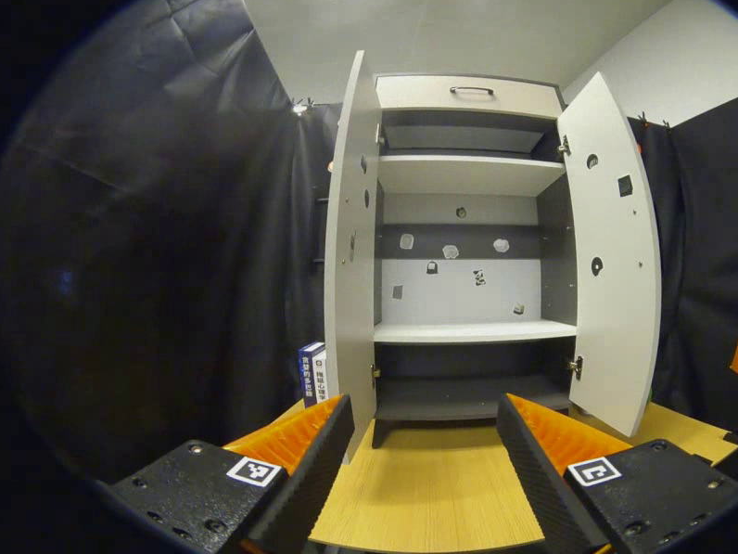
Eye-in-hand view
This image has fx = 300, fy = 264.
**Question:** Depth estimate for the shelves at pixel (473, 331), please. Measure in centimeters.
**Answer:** 62.0 centimeters

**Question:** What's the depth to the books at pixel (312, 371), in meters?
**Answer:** 0.730 meters

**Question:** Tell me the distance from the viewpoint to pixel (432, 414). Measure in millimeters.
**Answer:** 615 millimeters

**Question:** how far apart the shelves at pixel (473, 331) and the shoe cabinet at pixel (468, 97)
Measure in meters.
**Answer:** 0.655 meters

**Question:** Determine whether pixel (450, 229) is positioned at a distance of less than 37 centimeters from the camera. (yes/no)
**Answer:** No

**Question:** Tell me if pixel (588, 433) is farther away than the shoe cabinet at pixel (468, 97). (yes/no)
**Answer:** No

